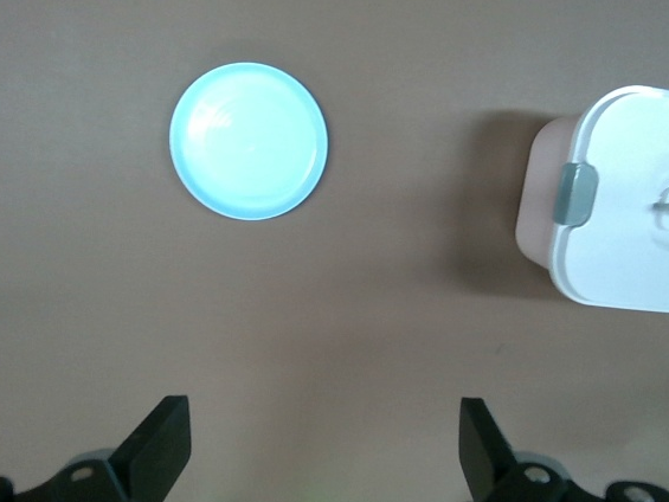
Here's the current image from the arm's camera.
Quick check: how far is the spot at pixel (605, 13) from the spot at pixel (64, 188)? Report lengths in cm.
approximately 72.3 cm
Camera-to-spot at pixel (261, 82) range? Report lengths in cm.
approximately 55.1 cm
In this image, which is closer: the spot at pixel (454, 297) or the spot at pixel (89, 36)?
the spot at pixel (89, 36)
Need depth of the spot at pixel (374, 160) from the camera. Report lengths in cm.
approximately 59.4 cm
Looking at this photo, what's the depth of the spot at pixel (64, 188)? Report lengths in cm.
approximately 56.3 cm
Give me the range from the camera to the spot at pixel (605, 13). Report lengths in cm.
approximately 58.4 cm
